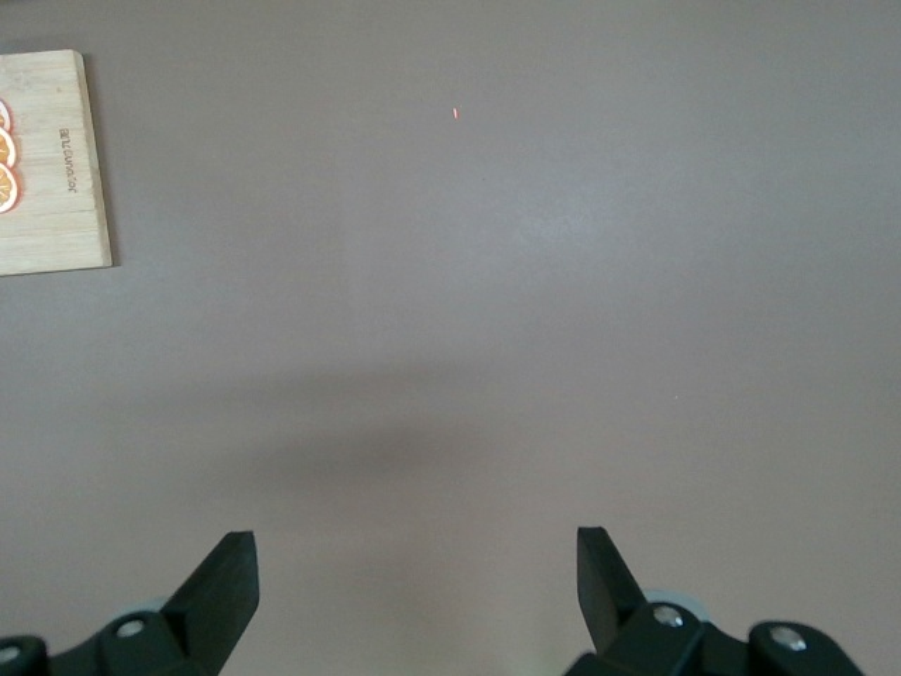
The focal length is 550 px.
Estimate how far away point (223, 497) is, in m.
0.66
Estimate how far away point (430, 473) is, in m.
0.65
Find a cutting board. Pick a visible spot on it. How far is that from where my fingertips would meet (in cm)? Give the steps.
Where the fingertips would meet: at (418, 538), depth: about 16.4 cm
Cutting board: at (51, 196), depth: about 61.5 cm
Ahead = object depth - fingertip depth = 61.5 - 16.4 = 45.1 cm
Right of the fingertips: about -44.8 cm
Down from the fingertips: about -22.4 cm
Straight-line distance = sqrt(ahead^2 + right^2 + down^2) = sqrt(45.1^2 + (-44.8)^2 + (-22.4)^2) = 67.4 cm
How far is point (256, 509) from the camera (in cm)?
66.3
